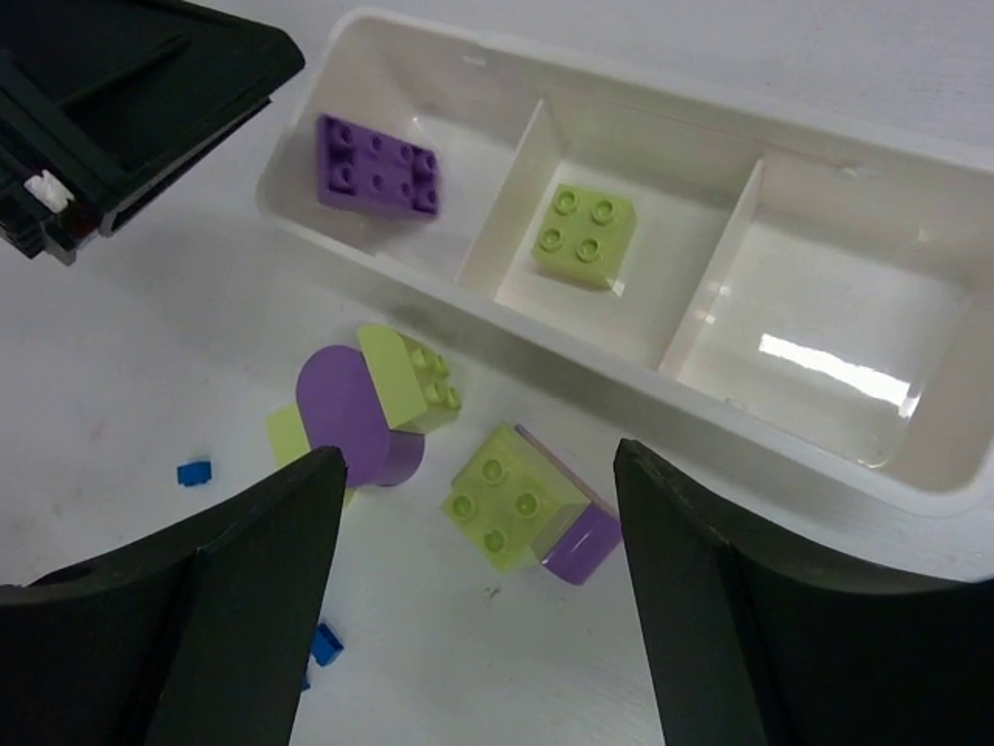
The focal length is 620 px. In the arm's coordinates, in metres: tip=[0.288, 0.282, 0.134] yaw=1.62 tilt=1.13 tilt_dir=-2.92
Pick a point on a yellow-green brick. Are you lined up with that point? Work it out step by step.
Yellow-green brick: pixel (587, 226)
Where the gripper would land if it went straight down: (551, 473)
Offset right in the image: about 0.013 m
Offset up in the image: about 0.096 m
Image right, in the arm's axes = (cos(yaw), sin(yaw)) = (cos(1.62), sin(1.62)) = (-0.049, 0.999)
Image up, in the arm's axes = (-sin(yaw), cos(yaw)) = (-0.999, -0.049)
Move = offset right * image right + offset up * image up = 0.013 * (-0.049, 0.999) + 0.096 * (-0.999, -0.049) = (-0.097, 0.008) m
New position = tip + move = (0.288, 0.282) + (-0.097, 0.008) = (0.191, 0.290) m
Distance to move = sqrt((-0.097)^2 + 0.008^2) = 0.097 m
Lined up (within 0.02 m)? 0.097 >= 0.02, so no
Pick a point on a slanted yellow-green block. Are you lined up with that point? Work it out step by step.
Slanted yellow-green block: pixel (420, 400)
Where the gripper would land if it went straight down: (551, 473)
Offset right in the image: about -0.057 m
Offset up in the image: about 0.033 m
Image right, in the arm's axes = (cos(yaw), sin(yaw)) = (cos(1.62), sin(1.62)) = (-0.049, 0.999)
Image up, in the arm's axes = (-sin(yaw), cos(yaw)) = (-0.999, -0.049)
Move = offset right * image right + offset up * image up = -0.057 * (-0.049, 0.999) + 0.033 * (-0.999, -0.049) = (-0.030, -0.059) m
New position = tip + move = (0.288, 0.282) + (-0.030, -0.059) = (0.258, 0.223) m
Distance to move = sqrt((-0.030)^2 + (-0.059)^2) = 0.066 m
Lined up (within 0.02 m)? 0.066 >= 0.02, so no
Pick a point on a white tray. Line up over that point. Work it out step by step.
White tray: pixel (788, 334)
Where the gripper would land if it went straight down: (551, 473)
Offset right in the image: about 0.082 m
Offset up in the image: about 0.051 m
Image right, in the arm's axes = (cos(yaw), sin(yaw)) = (cos(1.62), sin(1.62)) = (-0.049, 0.999)
Image up, in the arm's axes = (-sin(yaw), cos(yaw)) = (-0.999, -0.049)
Move = offset right * image right + offset up * image up = 0.082 * (-0.049, 0.999) + 0.051 * (-0.999, -0.049) = (-0.055, 0.079) m
New position = tip + move = (0.288, 0.282) + (-0.055, 0.079) = (0.233, 0.361) m
Distance to move = sqrt((-0.055)^2 + 0.079^2) = 0.096 m
Lined up to begin with (within 0.02 m)? 0.096 >= 0.02, so no
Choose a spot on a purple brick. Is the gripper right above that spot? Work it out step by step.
Purple brick: pixel (370, 171)
Where the gripper would land if it went straight down: (551, 473)
Offset right in the image: about -0.068 m
Offset up in the image: about 0.122 m
Image right, in the arm's axes = (cos(yaw), sin(yaw)) = (cos(1.62), sin(1.62)) = (-0.049, 0.999)
Image up, in the arm's axes = (-sin(yaw), cos(yaw)) = (-0.999, -0.049)
Move = offset right * image right + offset up * image up = -0.068 * (-0.049, 0.999) + 0.122 * (-0.999, -0.049) = (-0.119, -0.074) m
New position = tip + move = (0.288, 0.282) + (-0.119, -0.074) = (0.169, 0.208) m
Distance to move = sqrt((-0.119)^2 + (-0.074)^2) = 0.140 m
Lined up (within 0.02 m)? 0.140 >= 0.02, so no
